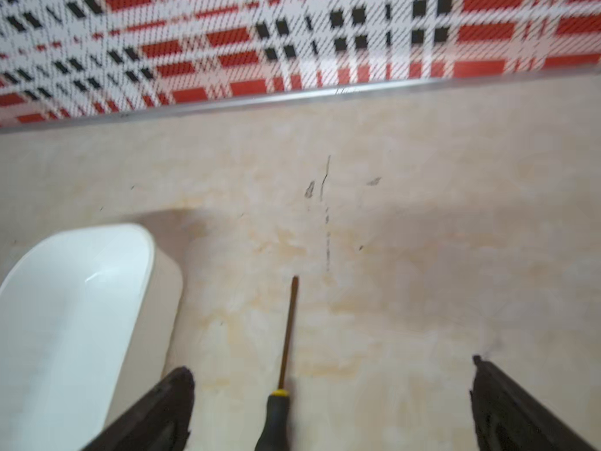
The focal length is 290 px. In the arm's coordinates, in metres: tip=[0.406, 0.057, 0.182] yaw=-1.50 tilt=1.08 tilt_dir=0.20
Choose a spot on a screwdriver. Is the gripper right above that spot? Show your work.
Screwdriver: at (271, 437)
Going straight down, the gripper lands at: (376, 421)
Error right in the picture: about -0.079 m
Error up in the picture: about -0.010 m
Picture right, in the arm's axes = (cos(yaw), sin(yaw)) = (cos(-1.50), sin(-1.50)) = (0.071, -0.997)
Picture up, in the arm's axes = (-sin(yaw), cos(yaw)) = (0.997, 0.071)
Move = error right * picture right + error up * picture up = -0.079 * (0.071, -0.997) + (-0.010) * (0.997, 0.071) = (-0.016, 0.078) m
Goal = tip + move = (0.406, 0.057) + (-0.016, 0.078) = (0.390, 0.135) m
Length of the move = sqrt((-0.016)^2 + 0.078^2) = 0.080 m
Lined up (within 0.02 m)? 0.080 >= 0.02, so no
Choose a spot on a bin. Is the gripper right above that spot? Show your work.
Bin: at (60, 311)
Going straight down, the gripper lands at: (376, 421)
Error right in the picture: about -0.320 m
Error up in the picture: about 0.090 m
Picture right, in the arm's axes = (cos(yaw), sin(yaw)) = (cos(-1.50), sin(-1.50)) = (0.071, -0.997)
Picture up, in the arm's axes = (-sin(yaw), cos(yaw)) = (0.997, 0.071)
Move = error right * picture right + error up * picture up = -0.320 * (0.071, -0.997) + 0.090 * (0.997, 0.071) = (0.067, 0.325) m
Goal = tip + move = (0.406, 0.057) + (0.067, 0.325) = (0.473, 0.382) m
Length of the move = sqrt(0.067^2 + 0.325^2) = 0.332 m
Lined up (within 0.02 m)? 0.332 >= 0.02, so no
